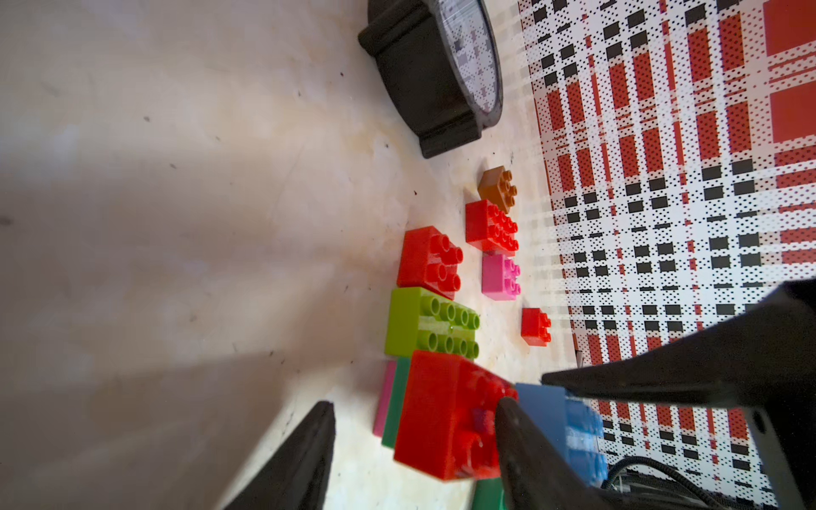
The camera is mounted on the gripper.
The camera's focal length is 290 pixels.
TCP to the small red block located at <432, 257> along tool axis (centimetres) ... 7.6
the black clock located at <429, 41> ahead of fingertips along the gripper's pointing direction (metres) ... 0.116
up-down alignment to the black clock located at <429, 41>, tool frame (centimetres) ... up by 11.2
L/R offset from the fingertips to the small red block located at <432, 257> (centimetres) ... right by 1.1
